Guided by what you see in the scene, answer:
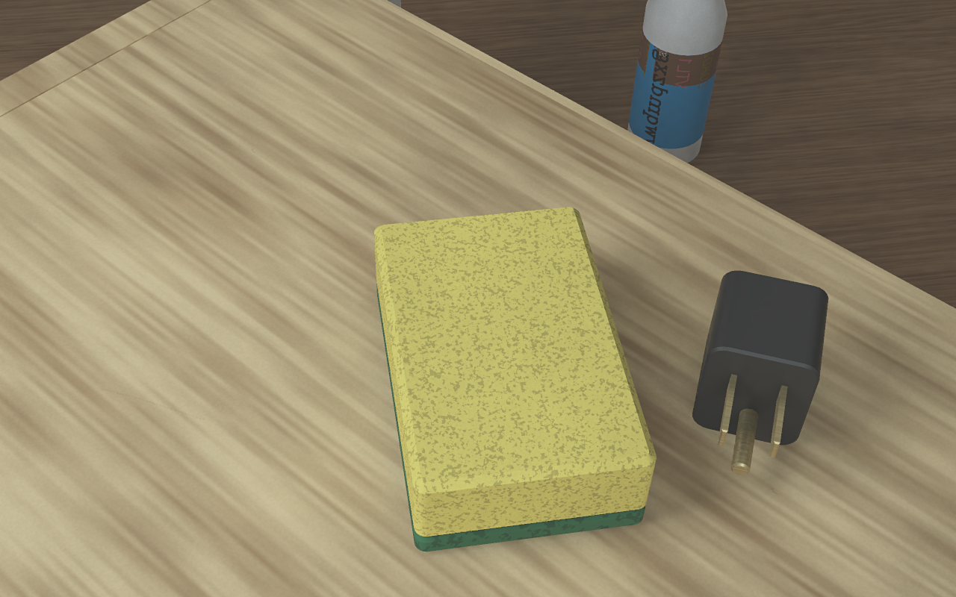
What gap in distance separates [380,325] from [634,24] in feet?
1.918

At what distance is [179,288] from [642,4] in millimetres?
616

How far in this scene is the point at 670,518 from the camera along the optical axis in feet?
1.040

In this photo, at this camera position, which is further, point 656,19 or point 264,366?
point 656,19

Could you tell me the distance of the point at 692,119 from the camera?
762mm

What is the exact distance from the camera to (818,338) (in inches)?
12.41

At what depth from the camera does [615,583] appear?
0.304 meters

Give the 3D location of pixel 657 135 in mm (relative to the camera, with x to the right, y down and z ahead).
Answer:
(111, -100, 770)

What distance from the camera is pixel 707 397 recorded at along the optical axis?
1.070ft

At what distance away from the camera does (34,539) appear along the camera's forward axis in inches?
12.13

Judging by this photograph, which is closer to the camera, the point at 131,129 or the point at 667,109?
the point at 131,129

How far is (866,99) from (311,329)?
589 mm

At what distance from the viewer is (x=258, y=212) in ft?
1.273

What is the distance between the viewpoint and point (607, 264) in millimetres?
377

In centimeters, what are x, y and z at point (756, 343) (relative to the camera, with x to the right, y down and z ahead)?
(7.0, 1.1, 31.2)

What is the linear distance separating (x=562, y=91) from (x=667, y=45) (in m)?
0.125

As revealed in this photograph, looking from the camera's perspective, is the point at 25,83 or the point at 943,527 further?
the point at 25,83
